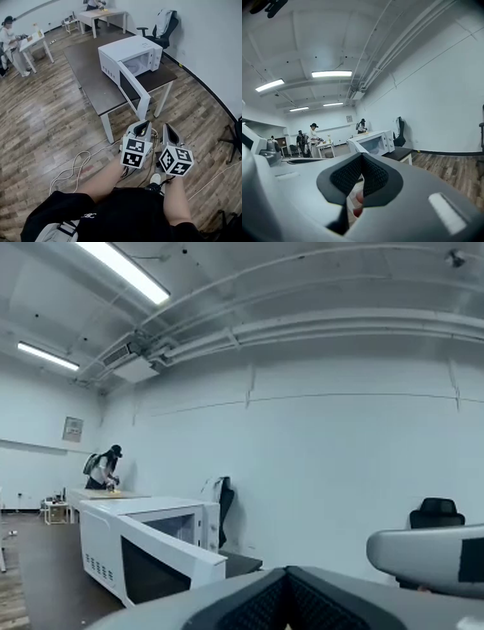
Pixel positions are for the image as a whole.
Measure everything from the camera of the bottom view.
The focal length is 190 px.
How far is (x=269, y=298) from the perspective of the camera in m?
2.25

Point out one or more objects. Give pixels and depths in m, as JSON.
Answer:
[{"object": "microwave", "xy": [141, 535], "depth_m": 0.339}]

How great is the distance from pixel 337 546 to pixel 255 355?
2785mm

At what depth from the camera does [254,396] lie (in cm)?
268.4

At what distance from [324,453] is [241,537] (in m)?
1.47

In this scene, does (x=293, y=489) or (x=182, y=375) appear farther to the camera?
(x=182, y=375)

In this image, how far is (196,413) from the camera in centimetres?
314.3

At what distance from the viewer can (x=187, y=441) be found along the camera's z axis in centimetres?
308.5

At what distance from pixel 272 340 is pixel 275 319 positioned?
30.8cm

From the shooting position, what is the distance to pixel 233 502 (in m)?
2.41

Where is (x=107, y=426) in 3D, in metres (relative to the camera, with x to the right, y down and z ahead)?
(-3.425, -0.346, 4.700)

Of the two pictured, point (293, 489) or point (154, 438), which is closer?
point (293, 489)

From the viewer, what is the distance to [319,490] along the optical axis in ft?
6.34

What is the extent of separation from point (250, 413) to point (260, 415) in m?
0.16

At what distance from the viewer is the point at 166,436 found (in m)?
3.37

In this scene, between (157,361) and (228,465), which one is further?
(157,361)

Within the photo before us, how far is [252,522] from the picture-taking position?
221.1 cm

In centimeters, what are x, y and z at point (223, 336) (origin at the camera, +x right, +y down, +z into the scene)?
(-25.6, -124.3, 239.8)
